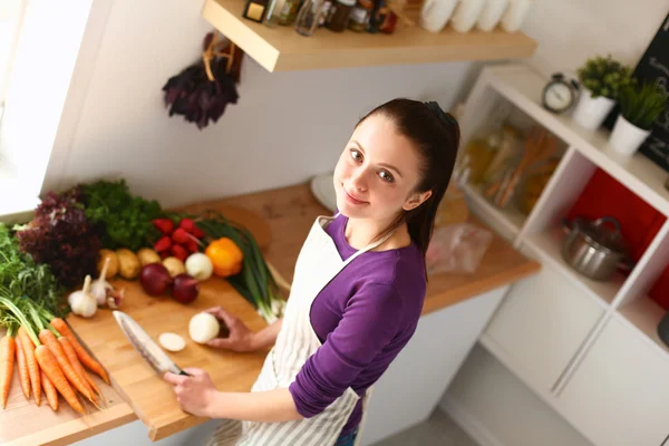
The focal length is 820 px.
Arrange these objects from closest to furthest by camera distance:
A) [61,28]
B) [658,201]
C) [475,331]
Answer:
[61,28]
[658,201]
[475,331]

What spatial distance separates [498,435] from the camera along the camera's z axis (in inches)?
125

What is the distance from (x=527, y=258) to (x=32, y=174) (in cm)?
161

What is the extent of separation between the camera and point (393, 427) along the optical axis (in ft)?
9.82

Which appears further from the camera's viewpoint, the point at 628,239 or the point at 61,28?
the point at 628,239

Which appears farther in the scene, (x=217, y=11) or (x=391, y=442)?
(x=391, y=442)

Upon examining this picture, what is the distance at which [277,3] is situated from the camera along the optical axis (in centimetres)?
189

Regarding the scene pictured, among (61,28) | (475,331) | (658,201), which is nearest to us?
(61,28)

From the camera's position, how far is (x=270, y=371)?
6.00ft

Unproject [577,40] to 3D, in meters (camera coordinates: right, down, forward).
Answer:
(0.82, -0.62, 2.77)

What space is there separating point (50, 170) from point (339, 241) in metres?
0.79

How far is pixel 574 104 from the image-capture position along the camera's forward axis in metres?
2.66

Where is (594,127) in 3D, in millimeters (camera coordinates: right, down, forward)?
(837, -306, 2625)

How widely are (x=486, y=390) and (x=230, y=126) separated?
1.55 m

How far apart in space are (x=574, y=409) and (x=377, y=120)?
1.65 metres

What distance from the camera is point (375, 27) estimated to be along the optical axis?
2145 millimetres

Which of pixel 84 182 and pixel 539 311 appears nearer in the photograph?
pixel 84 182

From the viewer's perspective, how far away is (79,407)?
5.48 ft

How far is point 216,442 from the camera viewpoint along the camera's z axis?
1.92m

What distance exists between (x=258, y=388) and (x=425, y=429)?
59.0 inches

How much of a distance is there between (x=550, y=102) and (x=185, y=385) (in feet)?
5.06

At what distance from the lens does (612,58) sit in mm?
2689

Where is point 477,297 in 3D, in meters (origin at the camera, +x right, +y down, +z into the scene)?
(0.47, 0.25, 2.71)
